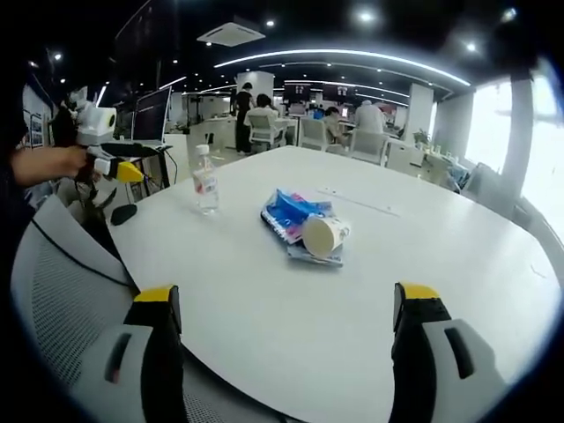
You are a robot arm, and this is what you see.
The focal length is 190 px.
Report the depth value at the surface at (129, 220).
0.396 m
What's the depth to the surface at (379, 152)?
2.047 m
Kindly provide the distance between the surface at (359, 133) and the surface at (177, 202).
2.159 m
Distance from camera: which is greater, the surface at (359, 133) or the surface at (418, 142)?
the surface at (418, 142)
Distance of the surface at (129, 220) relative to the surface at (418, 142)?
3.870 m
The surface at (366, 222) or the surface at (322, 347), farther from camera?
the surface at (366, 222)
